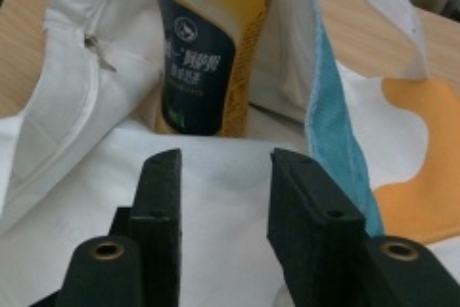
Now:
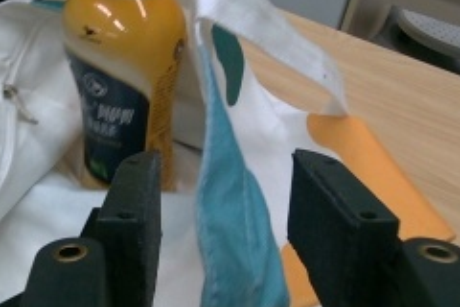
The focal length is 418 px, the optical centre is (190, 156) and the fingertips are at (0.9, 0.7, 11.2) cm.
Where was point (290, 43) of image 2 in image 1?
out of view
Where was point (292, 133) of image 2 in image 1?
[364, 97]
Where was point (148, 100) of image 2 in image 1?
[235, 47]
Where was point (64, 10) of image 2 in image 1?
out of view
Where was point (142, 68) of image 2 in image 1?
[235, 12]
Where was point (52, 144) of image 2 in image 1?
[132, 90]
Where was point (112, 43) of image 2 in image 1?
out of view
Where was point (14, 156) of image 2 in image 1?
[98, 95]
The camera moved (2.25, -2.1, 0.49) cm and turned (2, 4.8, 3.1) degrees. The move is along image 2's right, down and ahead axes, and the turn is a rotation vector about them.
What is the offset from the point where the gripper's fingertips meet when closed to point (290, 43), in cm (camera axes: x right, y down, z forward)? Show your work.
Match in image 1: out of view, so can't triangulate
Depth ≈ 21.0 cm
Right of the camera = (x - centre x) * depth / focal length = (290 - 190) * 21.0 / 418 = 5.0 cm
Down from the camera = (y - centre y) * depth / focal length = (43 - 156) * 21.0 / 418 = -5.7 cm
Offset = (right, down, depth) - fingertips = (5.0, -5.7, 21.0) - (0.9, 0.7, 11.2) = (4.1, -6.4, 9.8) cm
Is that point where the fingertips would close? no
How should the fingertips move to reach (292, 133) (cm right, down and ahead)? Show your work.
Match in image 1: (364, 97)
Lens distortion: small
Corrected for the turn = (364, 97) rotated by (-2, -4.8, -3.1) degrees = (321, 105)
Parallax in x = 321 - 292 = 29 px
Pixels from centre = 321 - 190 = 131 px
Depth = (focal length * move right - pixels from centre * move ahead) / parallax = (418 * 2.25 - 131 * 0.49) / 29 = (940.5 - 64.19) / 29 = 876.31 / 29 = 30.2 cm
Right of the camera = (x - centre x) * depth / focal length = (292 - 190) * 30.2 / 418 = 7.4 cm
Down from the camera = (y - centre y) * depth / focal length = (133 - 156) * 30.2 / 418 = -1.7 cm
Offset = (right, down, depth) - fingertips = (7.4, -1.7, 30.2) - (0.9, 0.7, 11.2) = (6.5, -2.4, 19.0) cm
Is that point where the fingertips would close? no
